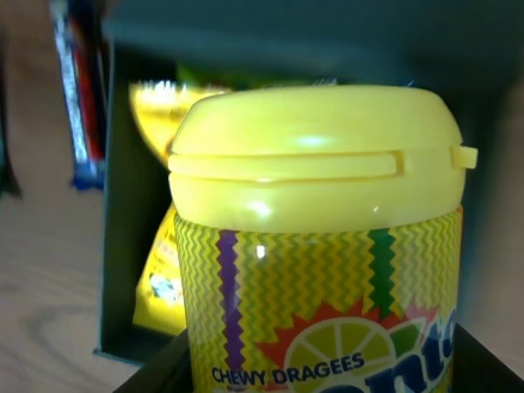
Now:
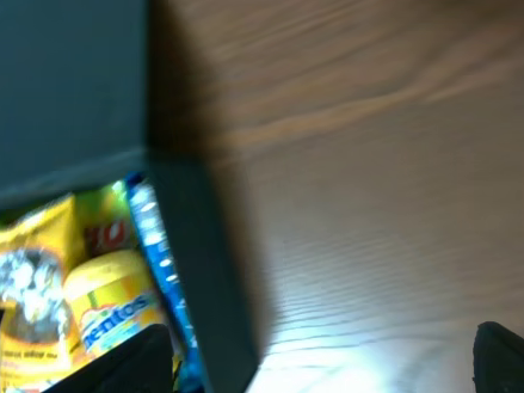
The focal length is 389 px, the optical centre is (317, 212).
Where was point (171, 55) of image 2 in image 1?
out of view
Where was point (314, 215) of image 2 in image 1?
out of view
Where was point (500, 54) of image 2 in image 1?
out of view
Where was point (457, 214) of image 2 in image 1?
out of view
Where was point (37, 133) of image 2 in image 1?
out of view
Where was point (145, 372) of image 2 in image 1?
on the gripper
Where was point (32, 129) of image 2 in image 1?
out of view
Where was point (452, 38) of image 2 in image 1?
out of view
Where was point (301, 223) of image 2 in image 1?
out of view
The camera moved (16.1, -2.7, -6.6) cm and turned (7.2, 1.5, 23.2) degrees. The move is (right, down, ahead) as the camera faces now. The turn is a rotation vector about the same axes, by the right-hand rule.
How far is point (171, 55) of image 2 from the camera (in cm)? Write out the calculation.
Same point in image 1: out of view, so can't triangulate
Estimated depth ~ 30.6 cm
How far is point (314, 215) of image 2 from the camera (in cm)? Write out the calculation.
Same point in image 1: out of view, so can't triangulate
Estimated depth ~ 30.2 cm
